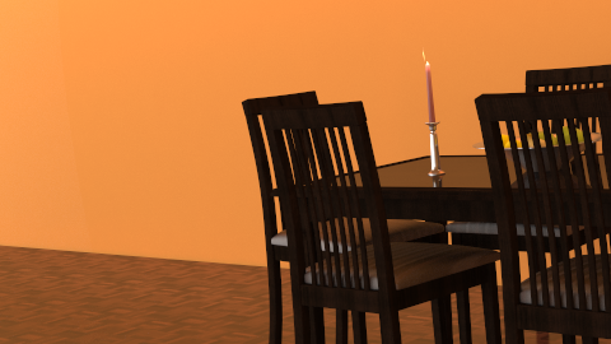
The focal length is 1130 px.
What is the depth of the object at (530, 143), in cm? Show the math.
Opposite edges: (473, 144), (598, 144)
True span ≈ 30.6 cm
Apparent span = 598 - 473 = 125 px
Distance = focal length * true span / apparent span = 1130 * 30.6 / 125 = 276.6 cm
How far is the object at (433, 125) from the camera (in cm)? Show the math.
Opposite edges: (430, 62), (436, 186)
True span ≈ 31.5 cm
Apparent span = sqrt((436 - 430)^2 + (186 - 62)^2) = 124 px
Distance = focal length * true span / apparent span = 1130 * 31.5 / 124 = 287.1 cm
